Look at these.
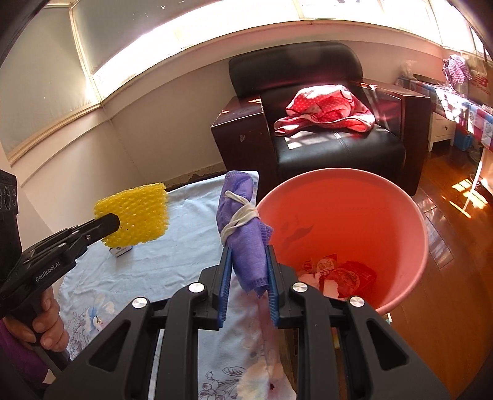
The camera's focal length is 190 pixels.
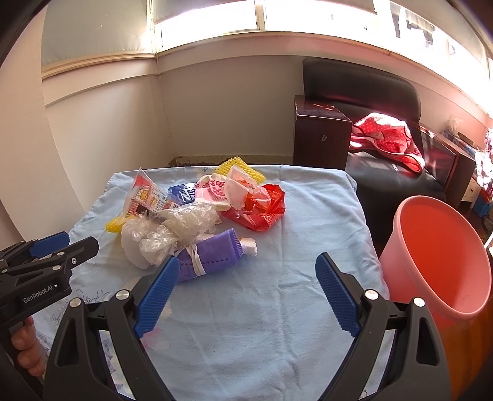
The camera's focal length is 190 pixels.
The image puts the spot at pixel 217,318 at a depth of 16.2 centimeters.
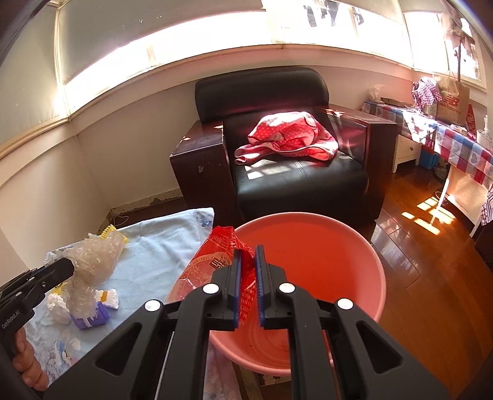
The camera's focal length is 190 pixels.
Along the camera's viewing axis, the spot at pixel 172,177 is 134.9 centimeters out.
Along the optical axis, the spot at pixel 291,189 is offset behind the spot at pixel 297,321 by 60.7 centimeters.
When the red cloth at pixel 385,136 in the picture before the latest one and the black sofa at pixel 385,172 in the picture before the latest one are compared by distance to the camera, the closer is the black sofa.
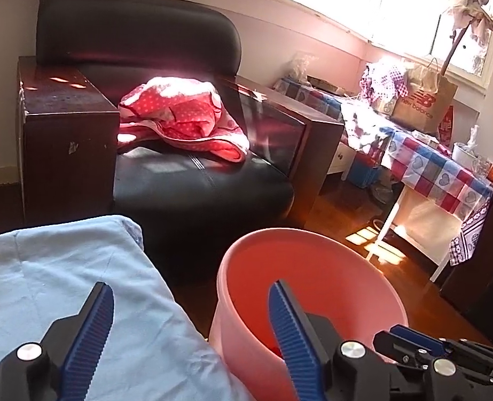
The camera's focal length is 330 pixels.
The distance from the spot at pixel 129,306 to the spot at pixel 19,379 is 25.0 centimeters.
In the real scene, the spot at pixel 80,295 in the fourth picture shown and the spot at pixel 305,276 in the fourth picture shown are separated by 28.5 centimeters, point to point.
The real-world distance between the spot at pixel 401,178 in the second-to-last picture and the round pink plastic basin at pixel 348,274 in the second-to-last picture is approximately 143.3 centimeters.
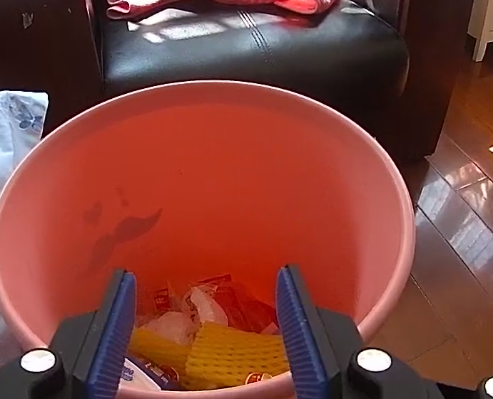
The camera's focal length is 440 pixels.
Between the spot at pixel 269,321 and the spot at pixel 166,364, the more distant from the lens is the spot at pixel 269,321.
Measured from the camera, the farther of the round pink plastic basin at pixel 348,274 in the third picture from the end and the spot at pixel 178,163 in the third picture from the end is the spot at pixel 178,163 in the third picture from the end.
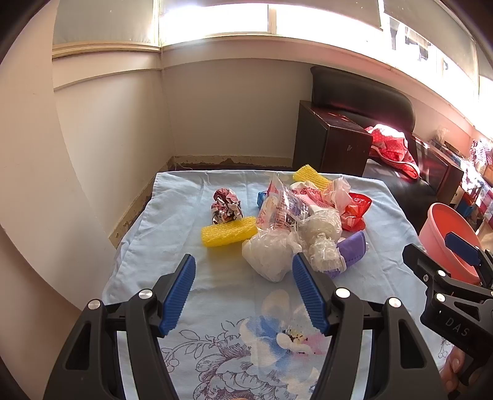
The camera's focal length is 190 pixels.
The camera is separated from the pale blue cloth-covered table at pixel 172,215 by 30.4 centimeters.
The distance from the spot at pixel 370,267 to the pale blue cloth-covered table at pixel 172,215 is 32.3 centimeters.
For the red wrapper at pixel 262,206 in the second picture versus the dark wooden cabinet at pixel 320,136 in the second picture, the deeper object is the dark wooden cabinet.
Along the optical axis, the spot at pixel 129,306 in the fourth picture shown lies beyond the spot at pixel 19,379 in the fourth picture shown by 23.5 centimeters.
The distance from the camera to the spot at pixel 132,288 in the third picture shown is 25.5 centimeters.
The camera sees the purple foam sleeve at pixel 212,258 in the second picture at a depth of 19.0 centimeters.
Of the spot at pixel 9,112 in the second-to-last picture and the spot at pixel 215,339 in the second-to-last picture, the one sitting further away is the spot at pixel 9,112 in the second-to-last picture.
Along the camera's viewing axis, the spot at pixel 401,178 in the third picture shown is 113.4 centimeters out.
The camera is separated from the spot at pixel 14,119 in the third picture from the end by 99.8 centimeters.
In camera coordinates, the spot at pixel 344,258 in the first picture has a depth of 34.5 centimeters.
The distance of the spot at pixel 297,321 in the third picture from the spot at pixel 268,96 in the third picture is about 110.6 centimeters.
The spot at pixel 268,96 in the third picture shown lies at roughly 95.1 centimeters from the camera.
